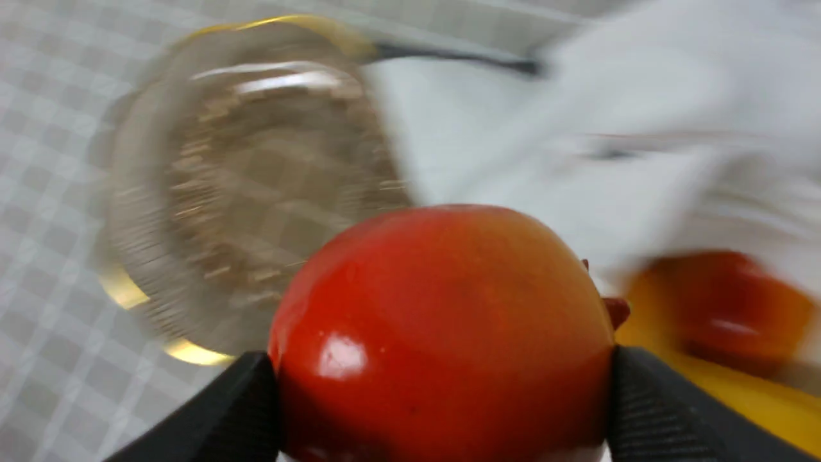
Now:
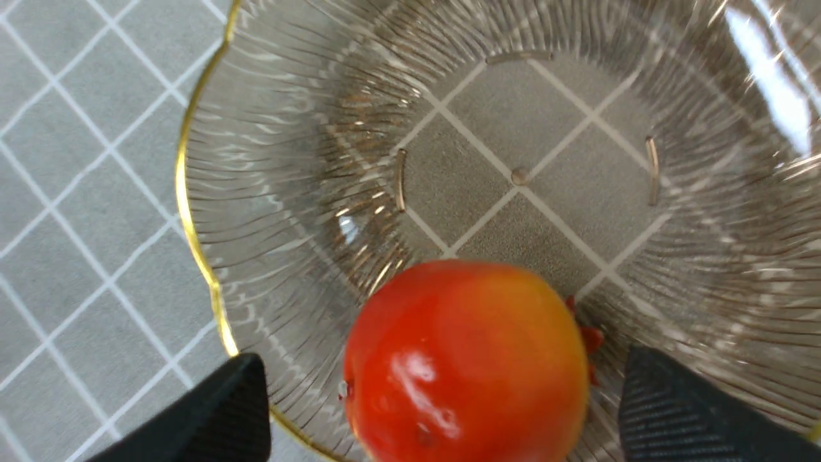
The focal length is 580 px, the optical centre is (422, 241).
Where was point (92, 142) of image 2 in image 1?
[49, 279]
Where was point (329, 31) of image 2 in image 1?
[159, 159]
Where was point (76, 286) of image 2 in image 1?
[65, 365]
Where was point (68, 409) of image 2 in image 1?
[82, 438]
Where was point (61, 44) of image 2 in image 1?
[15, 232]
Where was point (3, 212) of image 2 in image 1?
[10, 342]
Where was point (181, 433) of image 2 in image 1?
on the gripper
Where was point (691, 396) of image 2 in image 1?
on the gripper
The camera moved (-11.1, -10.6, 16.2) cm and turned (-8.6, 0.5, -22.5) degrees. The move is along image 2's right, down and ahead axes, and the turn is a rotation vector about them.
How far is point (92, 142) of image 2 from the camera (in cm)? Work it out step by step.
Match in image 1: (49, 279)
Lens distortion: small
With the camera's turn undone = (49, 279) rotated by (8.6, -0.5, 22.5) degrees = (66, 43)
Parallax in y = 43 − 142 = -99 px
Pixels from centre = 43 − 241 = -198 px
Depth = (focal length × move down − pixels from centre × move ahead) / parallax = (580 × (-10.6) − (-198) × 16.2) / (-99) = (-6148 − (-3207.6)) / (-99) = -2940.4 / (-99) = 29.7 cm
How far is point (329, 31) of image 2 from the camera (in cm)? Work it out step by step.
Match in image 1: (159, 159)
Lens distortion: small
With the camera's turn undone = (159, 159) rotated by (8.6, -0.5, 22.5) degrees = (212, -33)
Parallax in x = 212 − 329 = -117 px
Pixels from centre = 212 − 422 = -210 px
Depth = (focal length × move right − pixels from centre × move ahead) / parallax = (580 × (-11.1) − (-210) × 16.2) / (-117) = (-6438 − (-3402)) / (-117) = -3036 / (-117) = 25.9 cm
